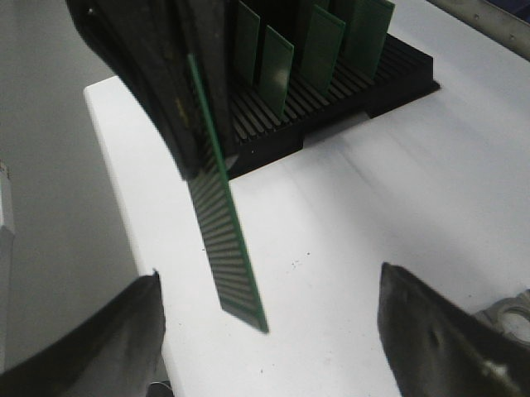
If the gripper were to line up with the green perforated board at pixel x=326, y=28, would it shift left or right? Answer: Right.
What is the depth value of the green perforated board at pixel x=326, y=28 (cm)? Answer: 41.8cm.
Homework: in the wrist camera image, how far above or below the gripper axis is the green perforated board at pixel x=326, y=28 (cm)? Answer: 7.8cm up.
